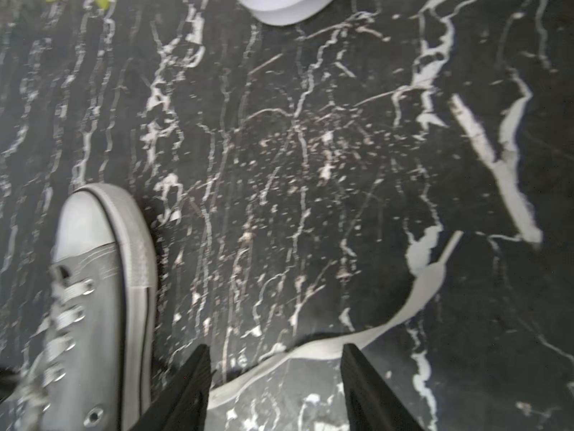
Depth reading at the point at x=409, y=247? Reply in plain English.
=> That's 136 millimetres.
how far between the point at x=188, y=265 and the point at x=424, y=286
Reply in plain English.
=> It's about 160 millimetres.
Any idea how far the point at x=409, y=247 is from the point at x=36, y=128? Reply in plain English.
=> Straight line: 440 millimetres.
Distance of the point at x=75, y=385 relative to the point at x=206, y=25? Reply in plain English.
=> Just about 279 millimetres.
Is the camera more than 200 millimetres away from the point at x=479, y=333? (Y/N)
=> N
